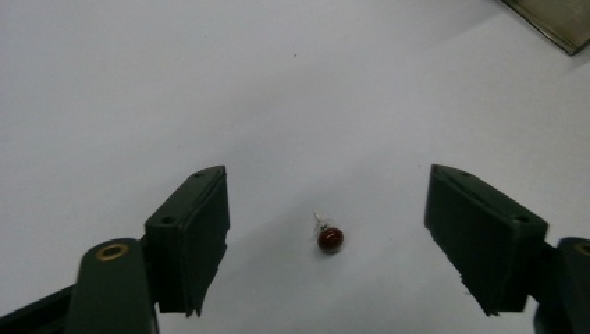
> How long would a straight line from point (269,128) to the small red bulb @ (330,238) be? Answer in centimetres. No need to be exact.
7 centimetres.
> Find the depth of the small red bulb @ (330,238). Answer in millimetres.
128 millimetres.
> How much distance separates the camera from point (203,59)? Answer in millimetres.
188 millimetres.
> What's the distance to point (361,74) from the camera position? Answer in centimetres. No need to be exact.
18 centimetres.
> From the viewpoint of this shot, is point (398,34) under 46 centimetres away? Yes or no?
Yes.
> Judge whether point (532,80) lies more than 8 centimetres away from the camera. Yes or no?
Yes.
